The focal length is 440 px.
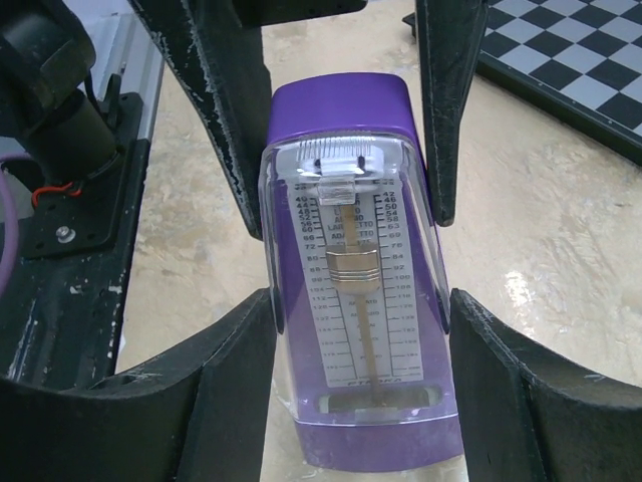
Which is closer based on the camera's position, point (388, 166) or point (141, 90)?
point (388, 166)

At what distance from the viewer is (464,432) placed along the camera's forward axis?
115 mm

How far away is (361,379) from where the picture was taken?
0.15m

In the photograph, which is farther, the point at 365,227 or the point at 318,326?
the point at 318,326

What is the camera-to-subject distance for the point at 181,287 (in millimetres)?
332

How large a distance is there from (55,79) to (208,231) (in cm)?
14.5

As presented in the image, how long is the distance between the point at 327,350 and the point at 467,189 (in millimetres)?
245

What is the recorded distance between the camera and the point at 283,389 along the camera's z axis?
275mm

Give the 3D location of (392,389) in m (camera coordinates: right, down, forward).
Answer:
(0.025, 0.052, 0.151)

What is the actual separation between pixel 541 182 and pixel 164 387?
340 mm

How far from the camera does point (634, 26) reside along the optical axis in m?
0.40

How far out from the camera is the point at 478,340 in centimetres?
9.9

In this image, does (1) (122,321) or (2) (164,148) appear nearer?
(1) (122,321)

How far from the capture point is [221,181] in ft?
1.29

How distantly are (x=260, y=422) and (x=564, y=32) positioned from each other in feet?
1.54

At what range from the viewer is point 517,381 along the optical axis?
2.90 inches

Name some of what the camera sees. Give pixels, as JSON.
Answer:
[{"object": "clear cover", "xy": [390, 341]}]

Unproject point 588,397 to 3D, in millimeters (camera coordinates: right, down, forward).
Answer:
(38, 22, 57)
